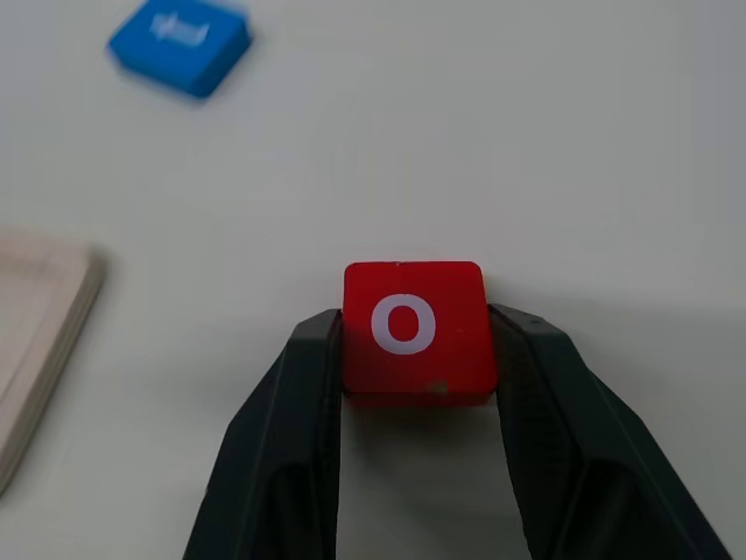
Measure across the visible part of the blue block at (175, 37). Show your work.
True size ≈ 3.7 cm
Opposite edges: (130, 19), (236, 62)
Size in the image = √((236 − 130)² + (62 − 19)²) = 114 px
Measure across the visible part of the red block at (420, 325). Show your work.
True size ≈ 3.0 cm
Opposite edges: (420, 263), (420, 405)
Size in the image = 405 − 263 = 142 px
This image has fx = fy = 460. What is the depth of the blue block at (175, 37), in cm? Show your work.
Depth = focal length × true size ÷ size in the image = 460 × 3.7 ÷ 114 = 14.9 cm
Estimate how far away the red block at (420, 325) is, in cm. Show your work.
Depth = focal length × true size ÷ size in the image = 460 × 3.0 ÷ 142 = 9.7 cm
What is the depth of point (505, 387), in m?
0.084
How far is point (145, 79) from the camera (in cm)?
15.1
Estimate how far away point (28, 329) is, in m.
0.116
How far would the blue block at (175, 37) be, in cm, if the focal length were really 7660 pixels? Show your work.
Depth = focal length × true size ÷ size in the image = 7660 × 3.7 ÷ 114 = 248.6 cm
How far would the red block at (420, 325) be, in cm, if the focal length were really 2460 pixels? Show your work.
Depth = focal length × true size ÷ size in the image = 2460 × 3.0 ÷ 142 = 52.0 cm
